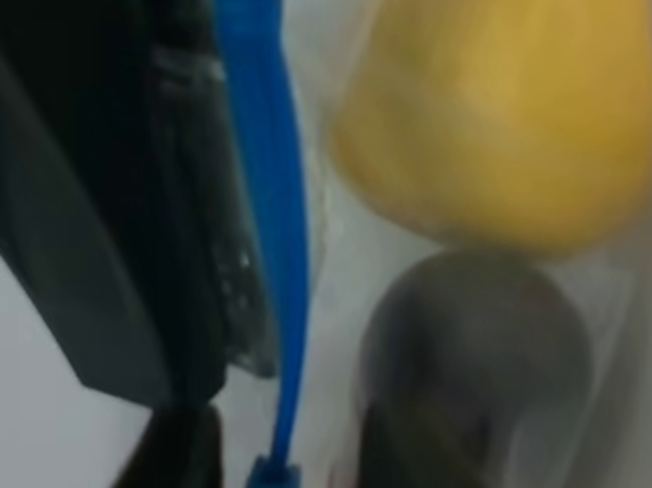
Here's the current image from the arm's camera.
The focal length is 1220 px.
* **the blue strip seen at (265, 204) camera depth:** 4.8 inches.
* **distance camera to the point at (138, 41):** 4.4 inches.
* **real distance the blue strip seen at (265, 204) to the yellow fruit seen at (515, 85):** 4.1 inches.
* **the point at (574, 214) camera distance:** 9.4 inches.
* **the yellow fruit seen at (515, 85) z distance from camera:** 8.5 inches.
